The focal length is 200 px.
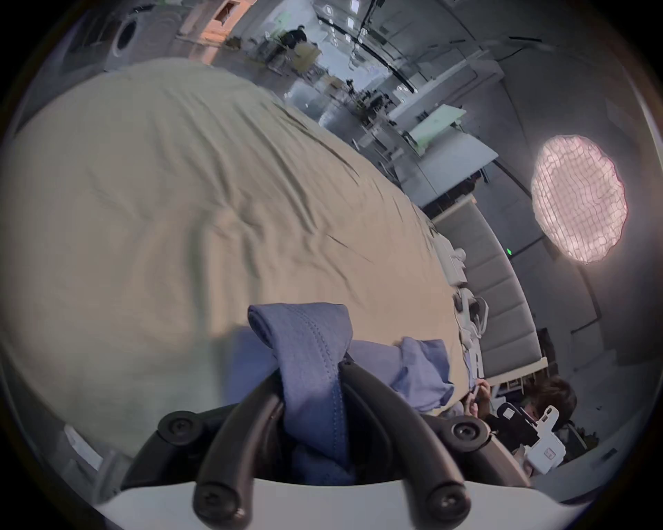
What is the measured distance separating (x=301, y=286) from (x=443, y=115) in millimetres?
4804

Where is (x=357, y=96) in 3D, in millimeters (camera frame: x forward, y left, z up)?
(4707, -821, 5414)

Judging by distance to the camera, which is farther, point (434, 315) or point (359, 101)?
point (359, 101)

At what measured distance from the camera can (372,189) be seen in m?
0.720

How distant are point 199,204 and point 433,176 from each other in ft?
11.823

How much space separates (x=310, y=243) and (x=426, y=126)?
4.632 m

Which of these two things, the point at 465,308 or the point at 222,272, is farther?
the point at 465,308

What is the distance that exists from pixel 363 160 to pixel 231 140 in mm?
722

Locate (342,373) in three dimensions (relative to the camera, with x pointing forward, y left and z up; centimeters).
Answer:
(8.3, -0.5, -5.0)

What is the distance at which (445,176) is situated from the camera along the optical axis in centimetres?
264.0

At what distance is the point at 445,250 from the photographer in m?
0.916

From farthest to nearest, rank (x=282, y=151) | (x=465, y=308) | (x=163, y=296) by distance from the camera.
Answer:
(x=465, y=308), (x=282, y=151), (x=163, y=296)

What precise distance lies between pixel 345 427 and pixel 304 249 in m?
0.272

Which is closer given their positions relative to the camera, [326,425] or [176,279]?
[326,425]

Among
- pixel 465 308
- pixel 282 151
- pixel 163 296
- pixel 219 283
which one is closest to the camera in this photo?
pixel 163 296

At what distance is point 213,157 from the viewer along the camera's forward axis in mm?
269

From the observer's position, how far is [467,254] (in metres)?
1.026

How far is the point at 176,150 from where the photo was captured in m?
0.220

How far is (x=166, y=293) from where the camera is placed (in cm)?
15.1

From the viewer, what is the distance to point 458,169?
2.433 meters

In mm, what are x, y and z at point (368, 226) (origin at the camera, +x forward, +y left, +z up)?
(528, -101, 110)

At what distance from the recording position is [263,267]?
0.249 metres

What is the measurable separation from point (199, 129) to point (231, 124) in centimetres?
10.0
